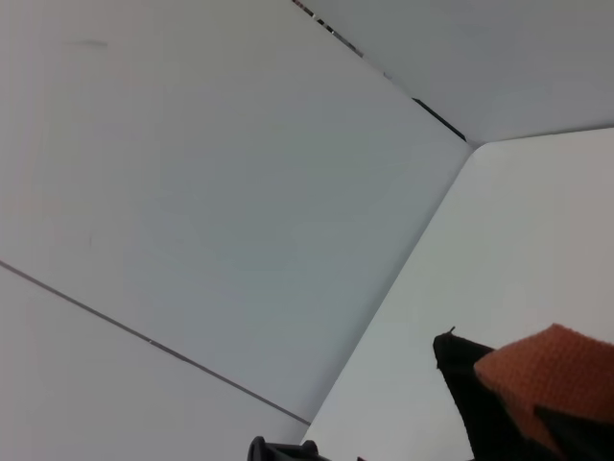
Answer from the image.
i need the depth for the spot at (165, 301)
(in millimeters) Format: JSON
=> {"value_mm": 642}
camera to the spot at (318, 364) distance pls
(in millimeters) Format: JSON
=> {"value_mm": 707}
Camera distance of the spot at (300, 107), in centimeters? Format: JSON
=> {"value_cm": 67.1}
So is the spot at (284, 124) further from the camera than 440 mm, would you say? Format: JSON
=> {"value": true}
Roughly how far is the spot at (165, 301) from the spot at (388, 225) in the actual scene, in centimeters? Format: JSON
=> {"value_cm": 27.9}
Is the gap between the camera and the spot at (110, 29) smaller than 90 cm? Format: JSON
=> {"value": true}
